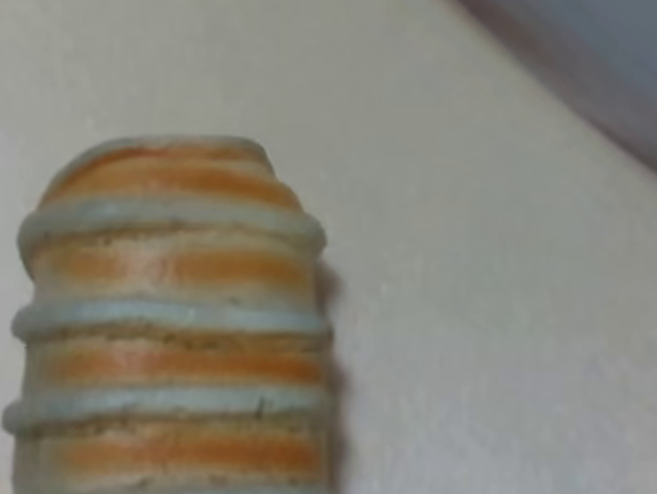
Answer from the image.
How far away from the viewer does the point at (601, 301) sit?
(A) 12.7 cm (B) 27.1 cm
(B)
Does the point at (178, 292) lie beyond 10 cm of the camera?
(A) No (B) Yes
(B)
Work out how far the point at (597, 123) is from the camera's viewpoint.
(A) 28.4 cm (B) 44.9 cm
(A)
What depth does the camera see the point at (86, 404) at?
(A) 9.6 cm (B) 20.8 cm (C) 4.5 cm
(B)
Tell me: the point at (301, 57) or the point at (182, 265), which is nearer the camera?
(A) the point at (301, 57) (B) the point at (182, 265)
(B)
Please estimate how far the point at (597, 123) lies from the point at (86, 404).
(A) 23.7 cm (B) 14.6 cm
(B)
distance from camera to the point at (551, 451)?
(A) 38.1 cm (B) 55.7 cm (C) 17.8 cm (D) 26.0 cm
(D)
I need the actual distance from the point at (182, 265) to the point at (551, 451), not the on-screen one.
(A) 31.4 cm (B) 17.6 cm (C) 9.8 cm
(C)
